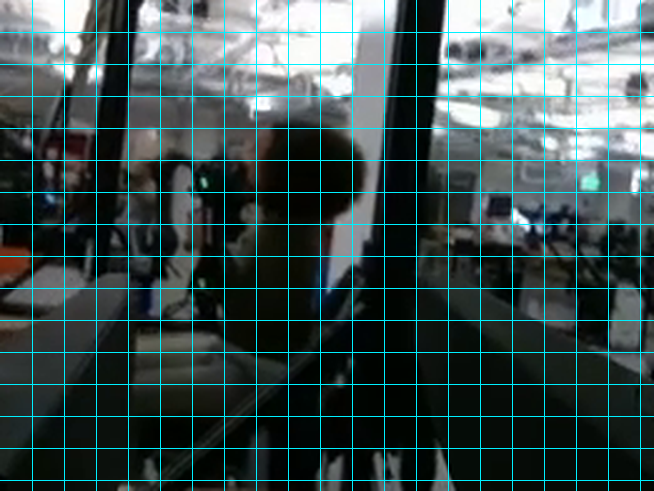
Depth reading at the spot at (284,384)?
about 0.78 m

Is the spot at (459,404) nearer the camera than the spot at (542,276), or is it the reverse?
the spot at (459,404)

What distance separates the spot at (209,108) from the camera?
about 5.46 m

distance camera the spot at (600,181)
about 5.75 m

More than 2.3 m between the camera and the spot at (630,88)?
yep

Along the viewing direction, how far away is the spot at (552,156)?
about 5.74 m

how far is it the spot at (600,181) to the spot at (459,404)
about 5.96 m

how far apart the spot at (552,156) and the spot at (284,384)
about 5.25 m

